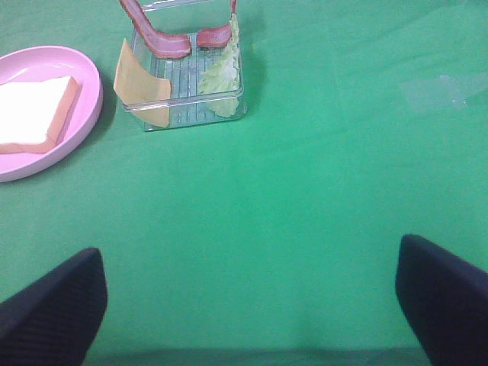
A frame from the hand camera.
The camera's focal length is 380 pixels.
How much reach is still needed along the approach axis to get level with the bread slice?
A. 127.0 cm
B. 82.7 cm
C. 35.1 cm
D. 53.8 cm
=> C.
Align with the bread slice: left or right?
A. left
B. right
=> A.
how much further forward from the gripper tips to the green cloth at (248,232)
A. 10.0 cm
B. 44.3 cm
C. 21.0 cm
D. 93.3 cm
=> C.
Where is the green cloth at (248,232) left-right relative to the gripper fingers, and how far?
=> Right by 0.8 cm.
